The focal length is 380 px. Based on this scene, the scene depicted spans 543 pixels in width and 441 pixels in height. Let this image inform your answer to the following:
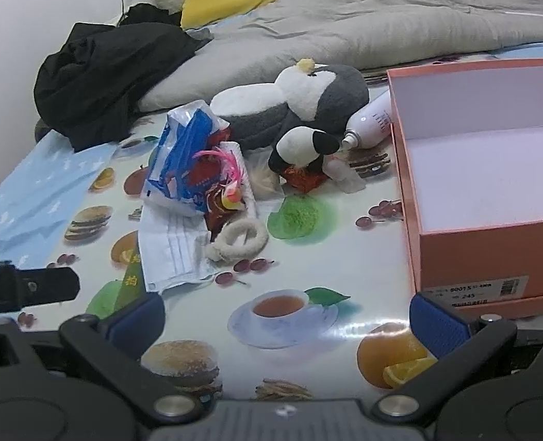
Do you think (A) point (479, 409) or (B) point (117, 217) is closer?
(A) point (479, 409)

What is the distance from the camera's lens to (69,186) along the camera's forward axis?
2.431ft

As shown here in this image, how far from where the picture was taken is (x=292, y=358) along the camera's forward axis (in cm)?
34.7

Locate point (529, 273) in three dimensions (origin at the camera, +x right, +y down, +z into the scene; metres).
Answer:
(0.205, 0.045, 0.253)

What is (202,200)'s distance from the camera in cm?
52.7

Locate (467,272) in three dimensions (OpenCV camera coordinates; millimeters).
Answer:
(148, 41, 263)

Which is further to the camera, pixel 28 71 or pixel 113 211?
pixel 28 71

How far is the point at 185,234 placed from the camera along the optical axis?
18.90 inches

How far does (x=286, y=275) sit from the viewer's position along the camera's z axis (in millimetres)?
420

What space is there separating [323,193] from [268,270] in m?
0.144

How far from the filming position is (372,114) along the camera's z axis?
544mm

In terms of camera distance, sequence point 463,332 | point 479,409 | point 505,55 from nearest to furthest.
point 479,409, point 463,332, point 505,55

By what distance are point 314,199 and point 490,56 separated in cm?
58.5

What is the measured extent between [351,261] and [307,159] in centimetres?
15.4

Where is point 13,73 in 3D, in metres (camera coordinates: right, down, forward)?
(-1.194, -0.651, 1.362)

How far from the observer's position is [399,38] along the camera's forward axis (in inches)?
28.63

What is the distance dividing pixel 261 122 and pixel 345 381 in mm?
382

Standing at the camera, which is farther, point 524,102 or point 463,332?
point 524,102

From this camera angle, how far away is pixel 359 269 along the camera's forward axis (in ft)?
1.314

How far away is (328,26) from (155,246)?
0.700 meters

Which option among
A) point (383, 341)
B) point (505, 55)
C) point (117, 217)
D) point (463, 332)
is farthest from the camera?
point (505, 55)

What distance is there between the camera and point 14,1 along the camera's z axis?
1.320 metres

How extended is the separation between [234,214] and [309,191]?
0.360ft
